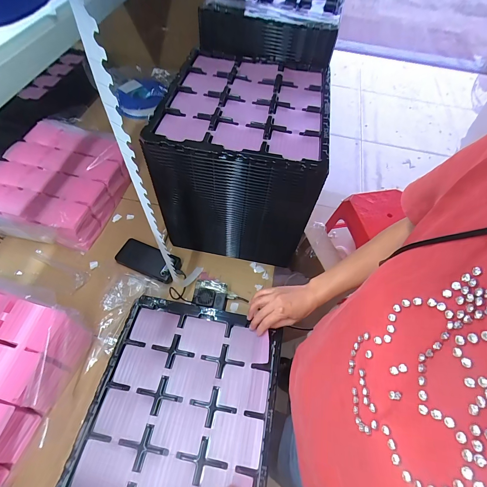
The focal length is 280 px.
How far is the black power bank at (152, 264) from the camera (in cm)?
71.6
